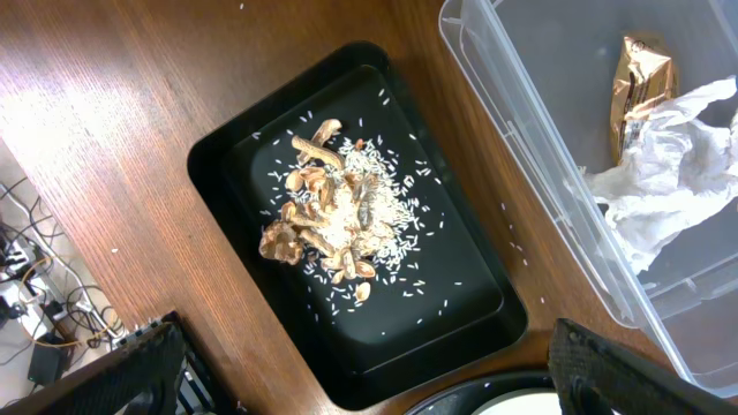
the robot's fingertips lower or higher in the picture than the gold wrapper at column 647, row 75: lower
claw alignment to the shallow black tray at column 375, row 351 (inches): right by 0.2 / down by 8.4
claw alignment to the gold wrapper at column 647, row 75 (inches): right by 7.9 / up by 1.6
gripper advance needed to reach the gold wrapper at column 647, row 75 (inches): 8.3
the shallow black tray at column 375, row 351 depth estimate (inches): 14.3
